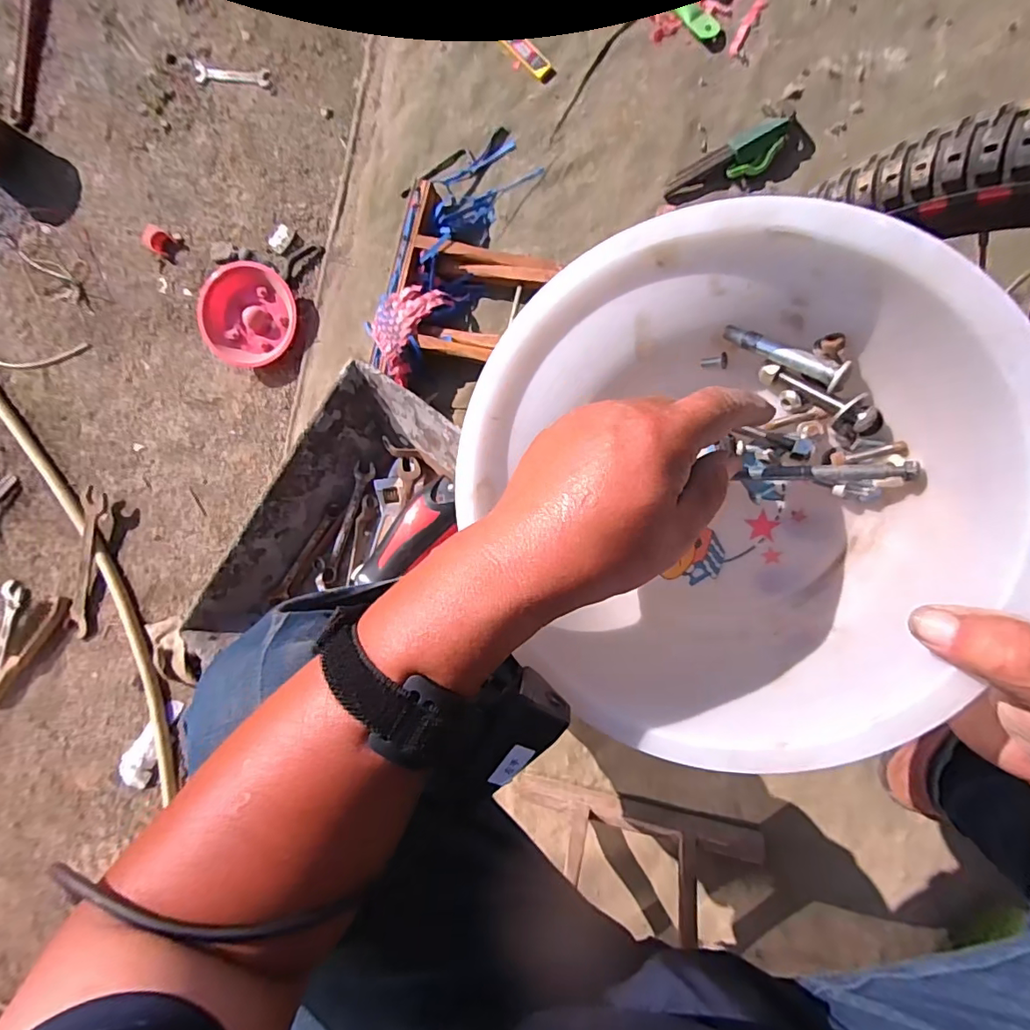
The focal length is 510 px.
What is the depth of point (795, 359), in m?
0.259
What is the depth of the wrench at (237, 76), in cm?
89.4
